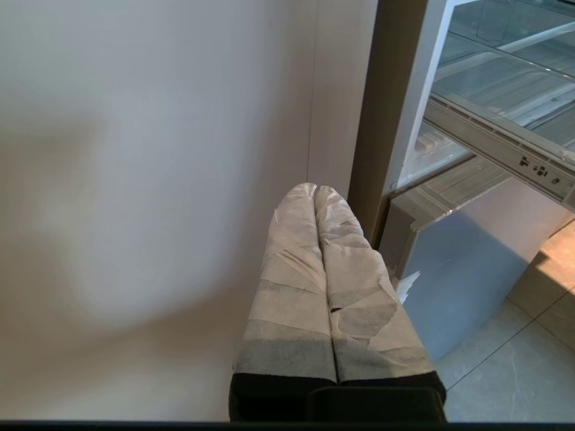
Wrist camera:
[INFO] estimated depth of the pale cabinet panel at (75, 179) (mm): 264
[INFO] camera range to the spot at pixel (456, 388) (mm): 1084
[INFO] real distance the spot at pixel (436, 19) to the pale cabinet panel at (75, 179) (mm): 340
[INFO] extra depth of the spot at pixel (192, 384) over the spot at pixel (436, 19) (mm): 158
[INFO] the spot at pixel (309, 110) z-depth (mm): 360
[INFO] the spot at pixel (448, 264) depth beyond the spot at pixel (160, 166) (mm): 303
